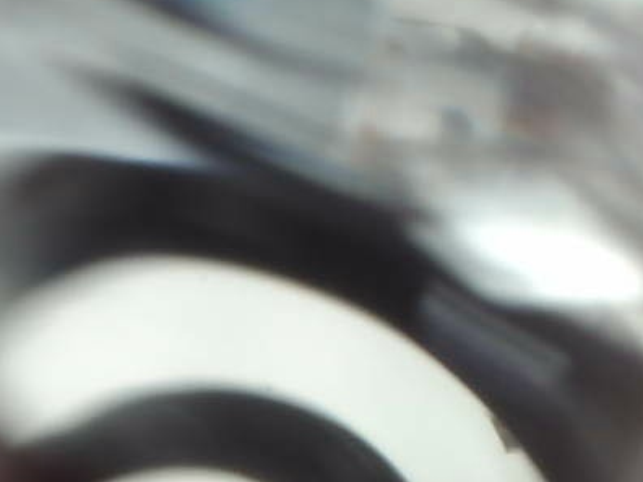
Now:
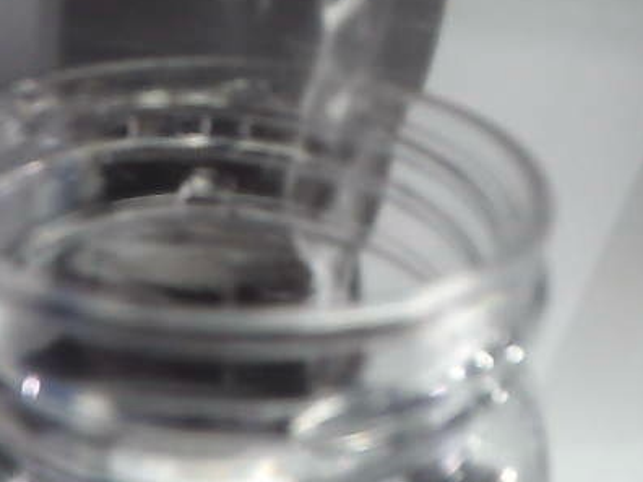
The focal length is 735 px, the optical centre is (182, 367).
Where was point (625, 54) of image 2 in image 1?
out of view
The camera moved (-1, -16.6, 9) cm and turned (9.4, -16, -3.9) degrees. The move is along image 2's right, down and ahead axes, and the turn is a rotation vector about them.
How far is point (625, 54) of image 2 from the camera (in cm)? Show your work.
In image 1: out of view, so can't triangulate
Depth ~ 14.2 cm
